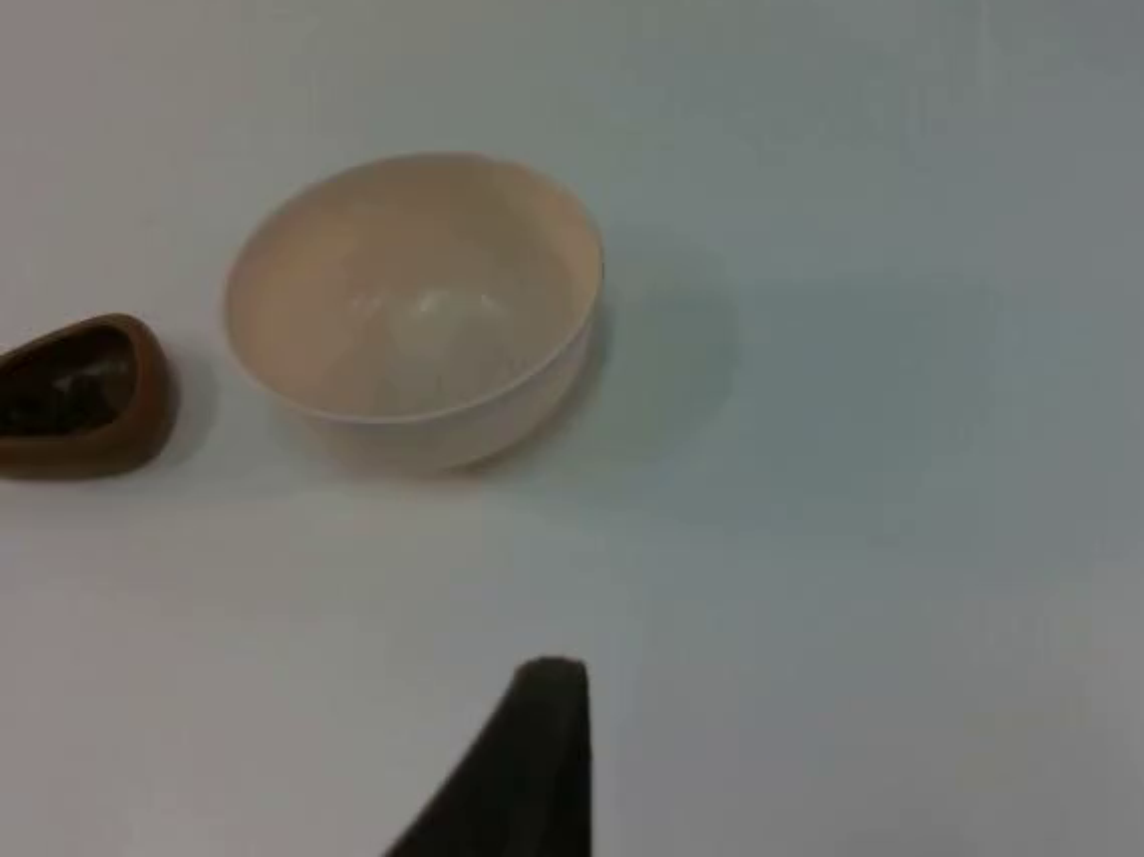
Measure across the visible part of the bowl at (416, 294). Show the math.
True size ~ 14.0 cm
Edge pixels: (262, 227), (583, 359)
Size in the image = sqrt((583 - 262)**2 + (359 - 227)**2) = 347 px
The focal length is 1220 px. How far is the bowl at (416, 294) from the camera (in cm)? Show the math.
Distance from the camera = focal length * true size / size in the image = 1220 * 14.0 / 347 = 49.2 cm
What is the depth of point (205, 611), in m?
0.455
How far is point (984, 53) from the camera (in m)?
0.647
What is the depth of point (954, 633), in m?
0.428
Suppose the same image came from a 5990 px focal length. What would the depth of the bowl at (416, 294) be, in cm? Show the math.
Distance from the camera = focal length * true size / size in the image = 5990 * 14.0 / 347 = 241.7 cm
